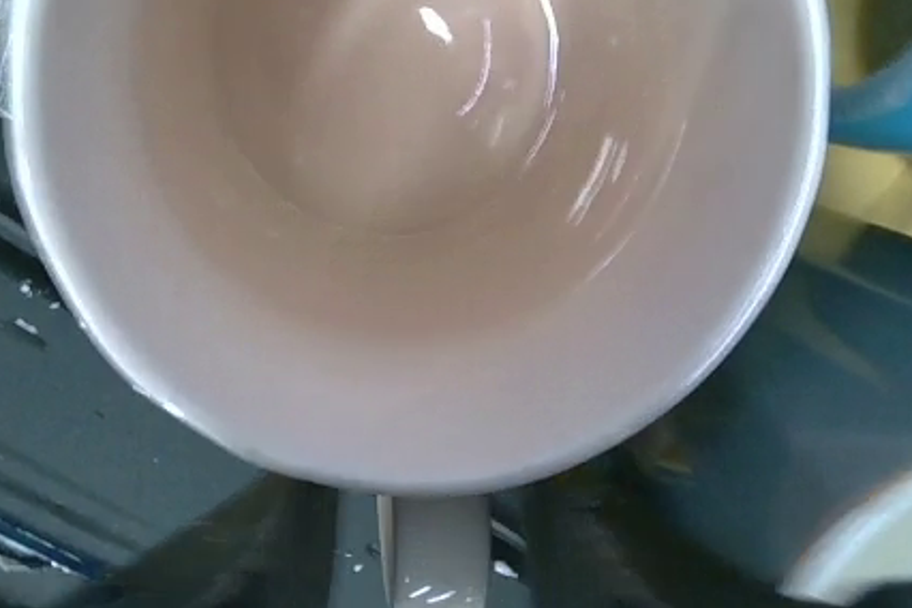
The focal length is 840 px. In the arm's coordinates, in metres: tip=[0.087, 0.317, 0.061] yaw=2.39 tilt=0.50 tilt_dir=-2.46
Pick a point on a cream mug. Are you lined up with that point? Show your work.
Cream mug: pixel (245, 326)
Going straight down, the gripper lands at: (417, 337)
Offset right in the image ≈ -0.026 m
Offset up in the image ≈ 0.033 m
Image right, in the arm's axes = (cos(yaw), sin(yaw)) = (cos(2.39), sin(2.39)) = (-0.731, 0.683)
Image up, in the arm's axes = (-sin(yaw), cos(yaw)) = (-0.683, -0.731)
Move = offset right × image right + offset up × image up = -0.026 × (-0.731, 0.683) + 0.033 × (-0.683, -0.731) = (-0.004, -0.042) m
Goal = tip + move = (0.087, 0.317) + (-0.004, -0.042) = (0.083, 0.275) m
Distance to move = √((-0.004)² + (-0.042)²) = 0.042 m
Lined up (within 0.02 m)? 0.042 ≥ 0.02, so no
